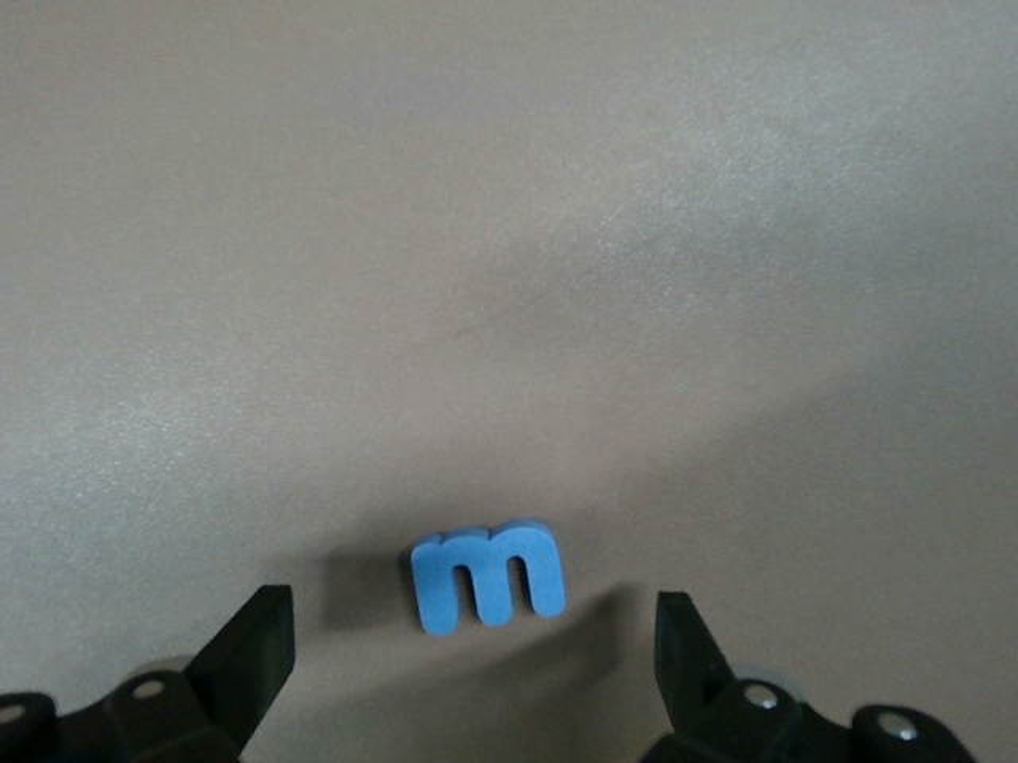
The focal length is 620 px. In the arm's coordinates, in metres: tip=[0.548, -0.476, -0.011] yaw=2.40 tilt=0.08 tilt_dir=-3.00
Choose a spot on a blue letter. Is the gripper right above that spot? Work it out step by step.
Blue letter: pixel (474, 549)
Spot straight below the gripper: (475, 621)
Offset right in the image ≈ 0.000 m
Offset up in the image ≈ 0.023 m
Image right, in the arm's axes = (cos(yaw), sin(yaw)) = (cos(2.40), sin(2.40)) = (-0.737, 0.675)
Image up, in the arm's axes = (-sin(yaw), cos(yaw)) = (-0.675, -0.737)
Move = offset right * image right + offset up * image up = 0.000 * (-0.737, 0.675) + 0.023 * (-0.675, -0.737) = (-0.016, -0.017) m
Target = tip + move = (0.548, -0.476) + (-0.016, -0.017) = (0.532, -0.493) m
Distance to move = sqrt((-0.016)^2 + (-0.017)^2) = 0.023 m
Lined up (within 0.02 m)? 0.023 >= 0.02, so no
